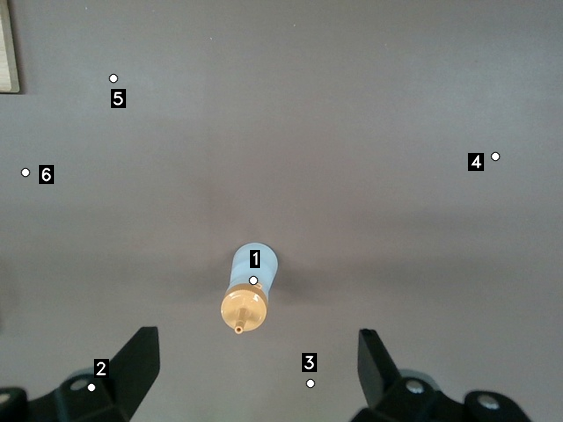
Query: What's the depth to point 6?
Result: 517 mm.
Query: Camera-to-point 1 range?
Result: 423 mm.
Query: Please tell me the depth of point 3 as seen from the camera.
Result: 589 mm.
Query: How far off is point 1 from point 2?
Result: 319 mm.
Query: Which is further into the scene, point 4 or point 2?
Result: Point 4.
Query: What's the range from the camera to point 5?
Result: 489 mm.
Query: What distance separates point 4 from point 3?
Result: 477 mm.
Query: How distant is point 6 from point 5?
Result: 202 mm.
